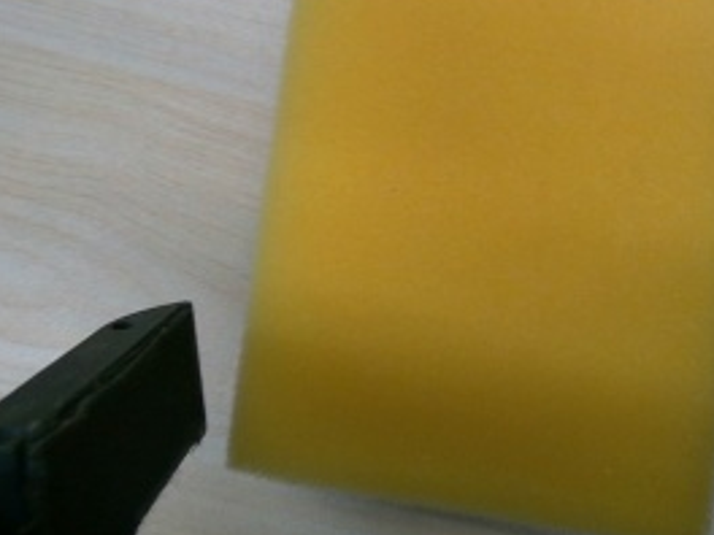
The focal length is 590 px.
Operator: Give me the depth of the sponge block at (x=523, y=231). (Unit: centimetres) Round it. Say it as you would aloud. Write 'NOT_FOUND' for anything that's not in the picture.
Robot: Eight centimetres.
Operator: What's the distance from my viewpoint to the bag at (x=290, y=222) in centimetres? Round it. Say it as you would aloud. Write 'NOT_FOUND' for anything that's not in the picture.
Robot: NOT_FOUND
